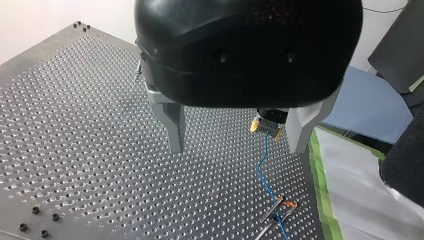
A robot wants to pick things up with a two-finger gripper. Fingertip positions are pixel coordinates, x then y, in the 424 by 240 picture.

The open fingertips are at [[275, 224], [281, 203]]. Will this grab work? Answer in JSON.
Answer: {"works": true}

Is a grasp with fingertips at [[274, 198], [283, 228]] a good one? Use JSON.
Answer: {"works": true}

